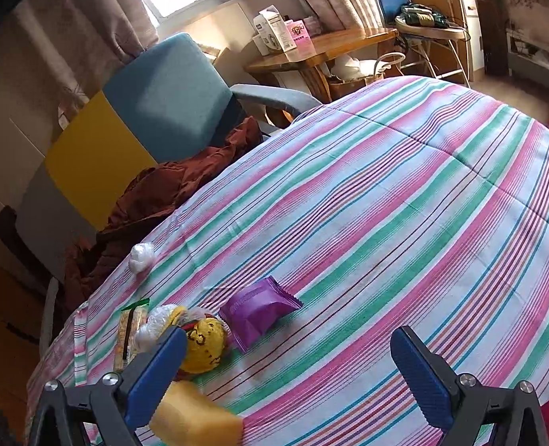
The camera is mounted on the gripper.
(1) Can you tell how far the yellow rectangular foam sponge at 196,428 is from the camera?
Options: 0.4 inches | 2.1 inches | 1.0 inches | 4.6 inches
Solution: 4.6 inches
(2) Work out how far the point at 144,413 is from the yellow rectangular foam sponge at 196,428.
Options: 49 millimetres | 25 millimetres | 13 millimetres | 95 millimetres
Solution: 95 millimetres
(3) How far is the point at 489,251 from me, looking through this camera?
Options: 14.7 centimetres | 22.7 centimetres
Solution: 14.7 centimetres
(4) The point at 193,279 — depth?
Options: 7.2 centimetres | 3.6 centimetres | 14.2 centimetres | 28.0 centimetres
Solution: 28.0 centimetres
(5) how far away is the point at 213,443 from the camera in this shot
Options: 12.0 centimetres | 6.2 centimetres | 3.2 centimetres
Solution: 12.0 centimetres
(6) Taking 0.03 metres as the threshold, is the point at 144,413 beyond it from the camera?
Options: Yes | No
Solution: Yes
